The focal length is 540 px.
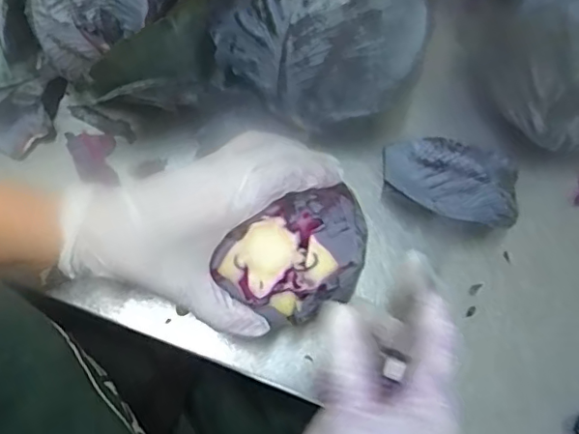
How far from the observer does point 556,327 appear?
0.437 m

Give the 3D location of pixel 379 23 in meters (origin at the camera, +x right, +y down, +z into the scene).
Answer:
(0.059, -0.130, 0.367)

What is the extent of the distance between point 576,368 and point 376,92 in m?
0.243

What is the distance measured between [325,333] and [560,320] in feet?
0.739

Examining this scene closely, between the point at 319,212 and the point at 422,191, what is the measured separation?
6.39 inches

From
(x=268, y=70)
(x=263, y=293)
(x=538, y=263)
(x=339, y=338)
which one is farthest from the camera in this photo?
(x=538, y=263)

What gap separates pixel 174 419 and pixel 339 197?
0.215 m

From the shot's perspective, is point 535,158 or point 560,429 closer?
point 560,429

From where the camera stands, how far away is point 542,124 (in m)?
0.426

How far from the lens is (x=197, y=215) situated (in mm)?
298

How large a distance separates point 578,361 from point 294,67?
0.292 m

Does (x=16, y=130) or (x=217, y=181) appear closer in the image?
(x=217, y=181)

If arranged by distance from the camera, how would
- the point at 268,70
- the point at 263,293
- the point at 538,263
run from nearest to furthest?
the point at 263,293, the point at 268,70, the point at 538,263

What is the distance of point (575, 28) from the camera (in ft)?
1.301

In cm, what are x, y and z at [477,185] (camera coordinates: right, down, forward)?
(14.8, -2.7, 46.4)

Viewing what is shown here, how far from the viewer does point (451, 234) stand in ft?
1.501

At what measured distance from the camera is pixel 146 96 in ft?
1.265

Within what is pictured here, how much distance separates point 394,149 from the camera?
18.30 inches

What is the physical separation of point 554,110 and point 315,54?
0.578 ft

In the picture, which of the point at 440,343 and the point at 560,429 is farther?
the point at 560,429

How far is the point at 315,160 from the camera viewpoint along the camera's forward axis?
0.333 metres

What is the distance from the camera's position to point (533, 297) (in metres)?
0.443

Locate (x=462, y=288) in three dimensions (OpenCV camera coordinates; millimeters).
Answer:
(129, 53, 446)
